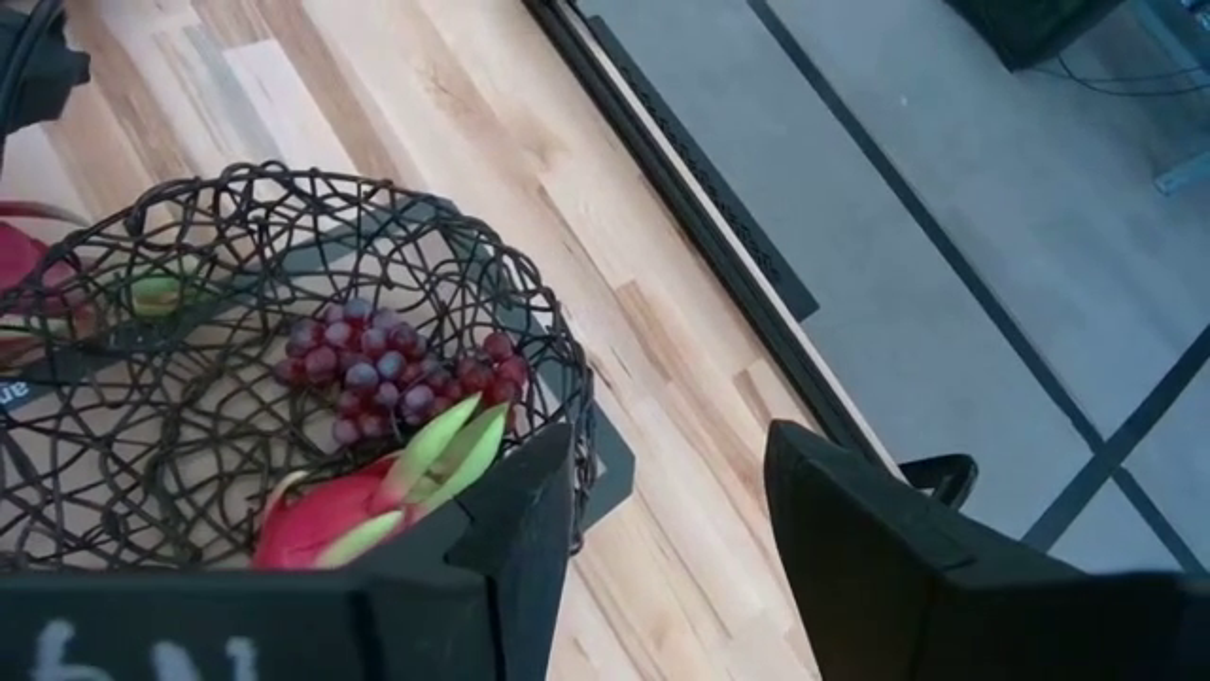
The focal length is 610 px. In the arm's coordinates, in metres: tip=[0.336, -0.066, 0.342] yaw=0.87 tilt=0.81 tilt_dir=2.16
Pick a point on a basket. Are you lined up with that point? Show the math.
Basket: at (157, 428)
Spot straight below the gripper: (488, 565)
Offset right in the picture ≈ -0.218 m
Offset up in the picture ≈ 0.077 m
Picture right, in the arm's axes = (cos(yaw), sin(yaw)) = (cos(0.87), sin(0.87)) = (0.645, 0.764)
Picture up, in the arm's axes = (-sin(yaw), cos(yaw)) = (-0.764, 0.645)
Move = offset right × picture right + offset up × picture up = -0.218 × (0.645, 0.764) + 0.077 × (-0.764, 0.645) = (-0.199, -0.117) m
New position = tip + move = (0.336, -0.066) + (-0.199, -0.117) = (0.137, -0.183) m
Length of the move = √((-0.199)² + (-0.117)²) = 0.231 m
Lined up (within 0.02 m)? 0.231 ≥ 0.02, so no
